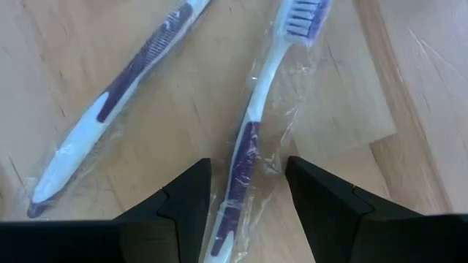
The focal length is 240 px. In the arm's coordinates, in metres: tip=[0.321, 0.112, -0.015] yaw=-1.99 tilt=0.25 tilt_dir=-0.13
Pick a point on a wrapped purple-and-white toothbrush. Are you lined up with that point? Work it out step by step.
Wrapped purple-and-white toothbrush: at (248, 139)
Where the gripper would land: (255, 169)
Gap right in the picture ≈ -0.003 m
Gap up in the picture ≈ 0.016 m
Picture right, in the arm's axes = (cos(yaw), sin(yaw)) = (cos(-1.99), sin(-1.99)) = (-0.407, -0.913)
Picture up, in the arm's axes = (-sin(yaw), cos(yaw)) = (0.913, -0.407)
Move = gap right × picture right + gap up × picture up = -0.003 × (-0.407, -0.913) + 0.016 × (0.913, -0.407) = (0.016, -0.004) m
Target = tip + move = (0.321, 0.112) + (0.016, -0.004) = (0.337, 0.108) m
Length of the move = √(0.016² + (-0.004)²) = 0.016 m
Lined up (within 0.02 m)? 0.016 < 0.02, so yes
